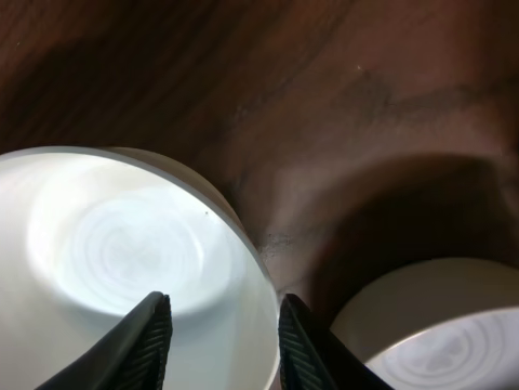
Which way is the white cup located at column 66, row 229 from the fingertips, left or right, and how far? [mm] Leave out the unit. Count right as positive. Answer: -63
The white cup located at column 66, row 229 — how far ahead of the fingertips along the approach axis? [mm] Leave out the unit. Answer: 52
